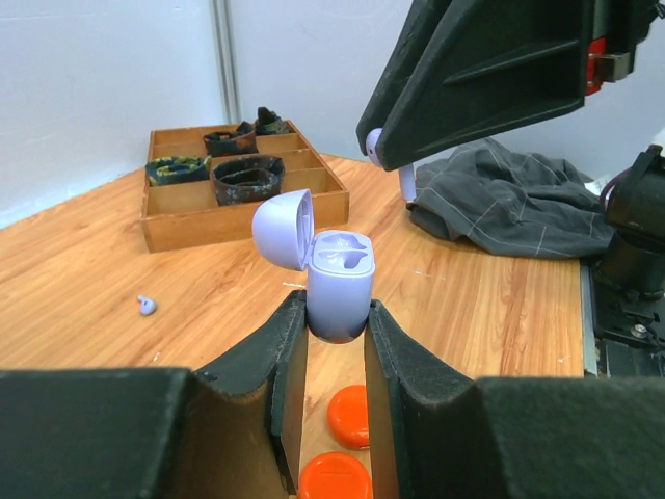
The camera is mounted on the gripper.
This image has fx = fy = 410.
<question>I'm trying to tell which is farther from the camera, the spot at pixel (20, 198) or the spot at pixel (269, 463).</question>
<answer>spot at pixel (20, 198)</answer>
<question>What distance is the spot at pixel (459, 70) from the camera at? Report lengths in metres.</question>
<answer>0.145</answer>
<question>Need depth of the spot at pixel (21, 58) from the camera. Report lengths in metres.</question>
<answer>0.538</answer>
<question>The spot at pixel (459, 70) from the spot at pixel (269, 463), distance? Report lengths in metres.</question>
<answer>0.138</answer>
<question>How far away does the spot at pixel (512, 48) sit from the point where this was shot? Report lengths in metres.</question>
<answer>0.146</answer>
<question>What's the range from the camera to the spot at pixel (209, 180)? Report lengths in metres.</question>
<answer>0.562</answer>
